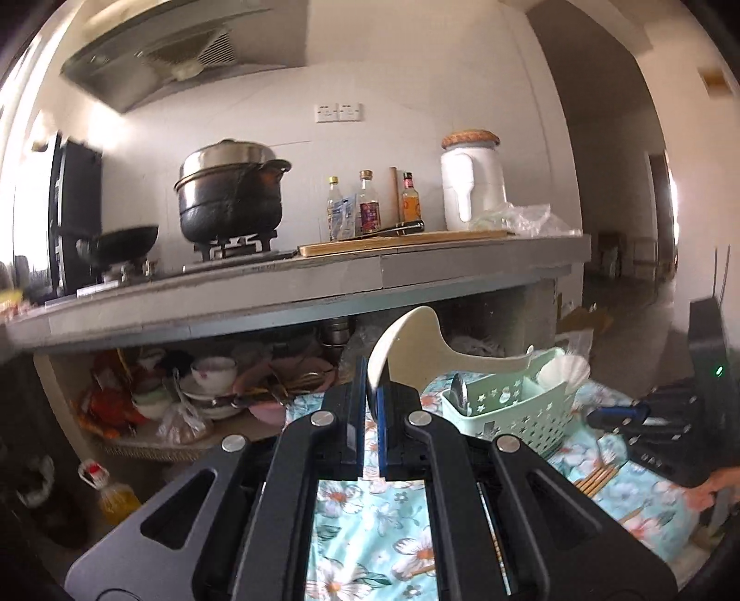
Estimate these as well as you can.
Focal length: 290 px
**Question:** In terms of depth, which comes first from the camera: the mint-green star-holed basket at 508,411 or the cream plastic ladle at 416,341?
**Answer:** the cream plastic ladle

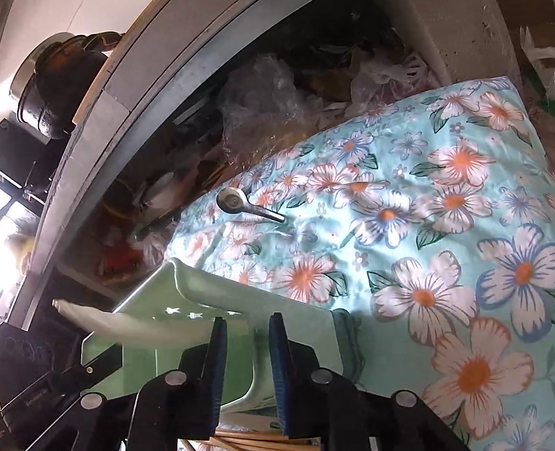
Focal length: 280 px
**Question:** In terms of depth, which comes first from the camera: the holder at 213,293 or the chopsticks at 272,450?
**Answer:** the holder

